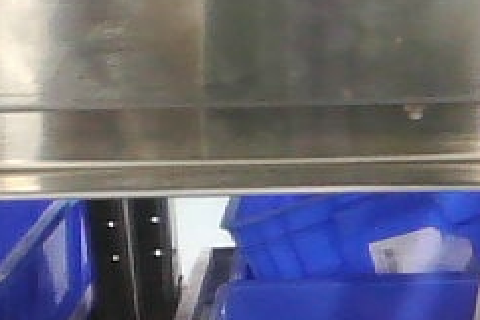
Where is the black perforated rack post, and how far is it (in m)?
(135, 240), 1.245 m
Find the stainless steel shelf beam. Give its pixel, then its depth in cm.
(60, 38), 30.6 cm
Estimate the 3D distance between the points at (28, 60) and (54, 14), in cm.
1.7
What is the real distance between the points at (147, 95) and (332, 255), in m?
0.67
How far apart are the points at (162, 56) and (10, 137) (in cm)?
7.5
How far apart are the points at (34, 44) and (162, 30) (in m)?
0.04
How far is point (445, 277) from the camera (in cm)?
97.1
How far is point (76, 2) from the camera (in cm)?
30.3
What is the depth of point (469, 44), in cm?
30.8
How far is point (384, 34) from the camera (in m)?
0.31
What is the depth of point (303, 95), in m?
0.31
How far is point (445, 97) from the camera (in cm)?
31.2
